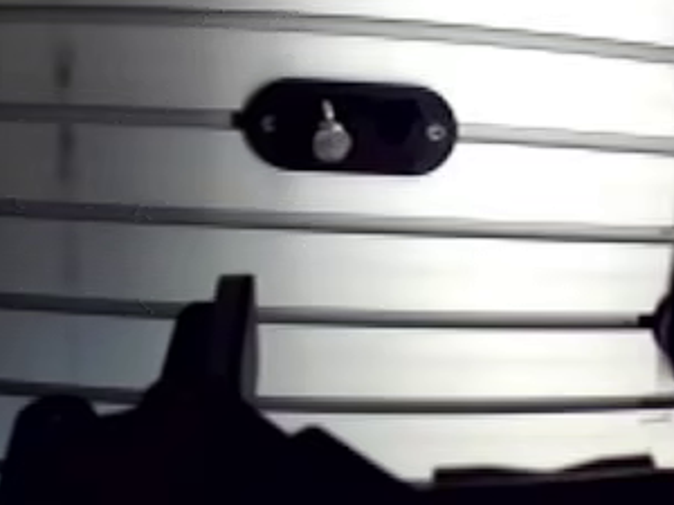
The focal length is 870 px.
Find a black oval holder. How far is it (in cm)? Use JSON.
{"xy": [351, 126], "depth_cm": 42.0}
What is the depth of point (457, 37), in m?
0.432
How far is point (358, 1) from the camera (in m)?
0.421
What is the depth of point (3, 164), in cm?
42.2
